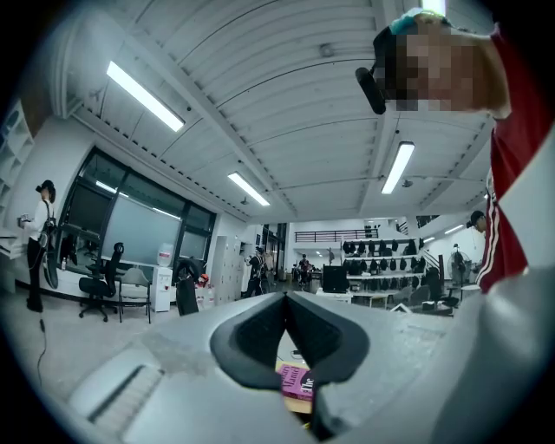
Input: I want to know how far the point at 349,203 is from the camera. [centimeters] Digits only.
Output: 313.5
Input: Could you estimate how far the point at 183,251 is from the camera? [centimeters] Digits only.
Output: 276.5
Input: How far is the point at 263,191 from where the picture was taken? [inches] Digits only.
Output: 116.8
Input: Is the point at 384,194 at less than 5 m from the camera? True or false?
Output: true
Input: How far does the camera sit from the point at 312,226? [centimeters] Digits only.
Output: 537.0
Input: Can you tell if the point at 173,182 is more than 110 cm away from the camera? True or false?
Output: true
